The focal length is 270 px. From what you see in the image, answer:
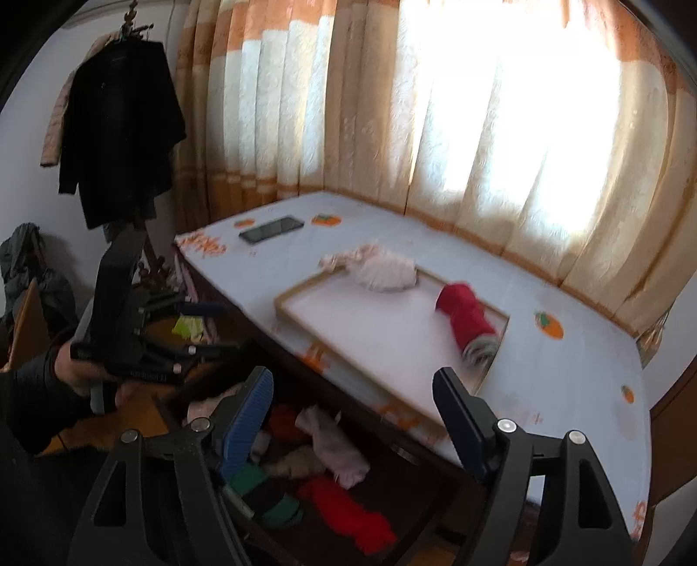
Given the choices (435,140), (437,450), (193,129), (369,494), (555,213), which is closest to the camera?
(437,450)

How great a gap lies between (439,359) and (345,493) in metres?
0.24

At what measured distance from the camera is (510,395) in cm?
31.5

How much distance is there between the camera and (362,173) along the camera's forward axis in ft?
2.55

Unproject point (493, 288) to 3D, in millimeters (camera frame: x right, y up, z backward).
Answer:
(303, 26, -522)

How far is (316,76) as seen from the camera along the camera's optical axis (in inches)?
24.50

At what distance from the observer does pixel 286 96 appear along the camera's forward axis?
695 mm

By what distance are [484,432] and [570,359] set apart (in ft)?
1.53

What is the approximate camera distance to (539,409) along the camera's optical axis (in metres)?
0.29

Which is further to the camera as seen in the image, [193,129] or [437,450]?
[193,129]

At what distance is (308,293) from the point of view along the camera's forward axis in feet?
1.44

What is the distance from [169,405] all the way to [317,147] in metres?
0.87

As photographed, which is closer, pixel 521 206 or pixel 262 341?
pixel 262 341

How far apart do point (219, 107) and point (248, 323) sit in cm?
122.1

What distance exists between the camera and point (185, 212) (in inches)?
54.68

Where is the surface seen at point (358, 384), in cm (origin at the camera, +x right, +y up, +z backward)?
(0.8, -10.4, -31.8)

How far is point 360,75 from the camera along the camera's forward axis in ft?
1.85
